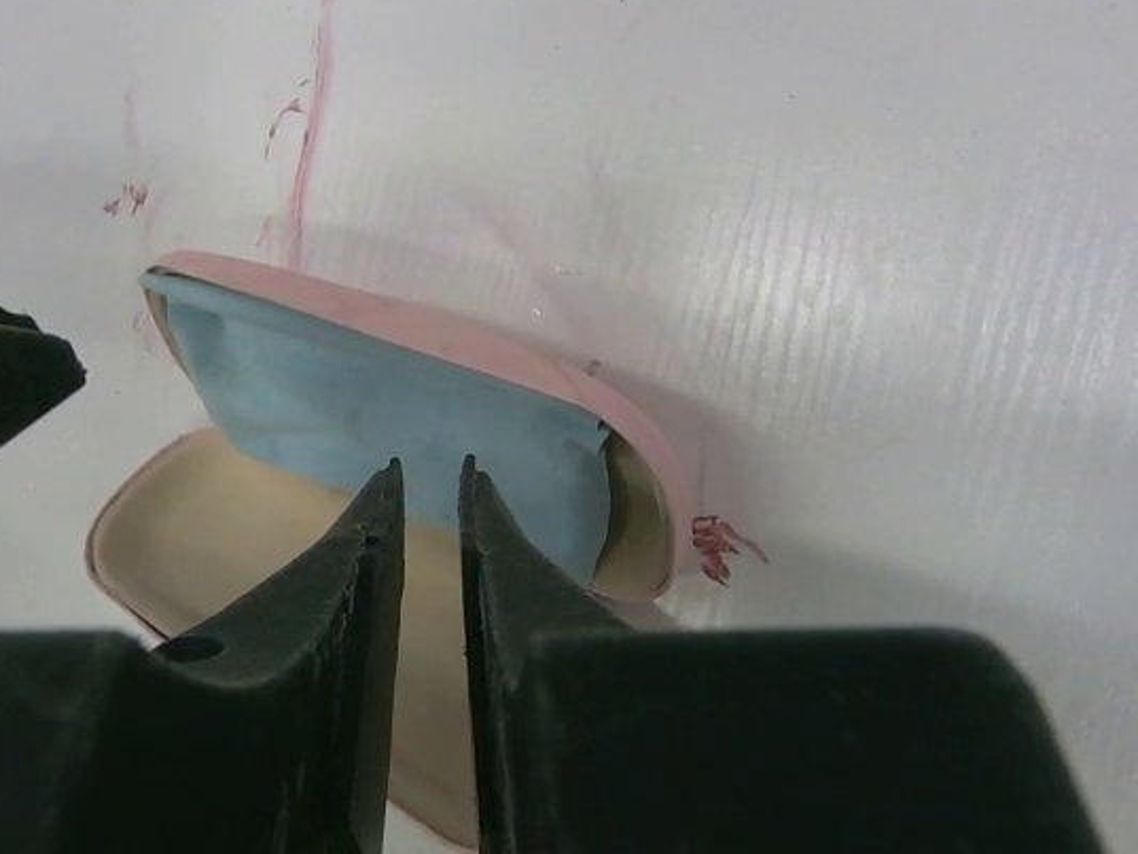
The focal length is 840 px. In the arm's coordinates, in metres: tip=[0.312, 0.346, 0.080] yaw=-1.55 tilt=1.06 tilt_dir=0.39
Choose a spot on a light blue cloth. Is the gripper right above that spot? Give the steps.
Light blue cloth: at (316, 399)
Where the gripper would land: (532, 485)
Gap right in the image ≈ -0.065 m
Gap up in the image ≈ 0.021 m
Image right, in the arm's axes = (cos(yaw), sin(yaw)) = (cos(-1.55), sin(-1.55)) = (0.021, -1.000)
Image up, in the arm's axes = (-sin(yaw), cos(yaw)) = (1.000, 0.021)
Move = gap right × image right + gap up × image up = -0.065 × (0.021, -1.000) + 0.021 × (1.000, 0.021) = (0.020, 0.065) m
Target = tip + move = (0.312, 0.346) + (0.020, 0.065) = (0.332, 0.411) m
Distance to move = √(0.020² + 0.065²) = 0.068 m
Lined up (within 0.02 m)? 0.068 ≥ 0.02, so no
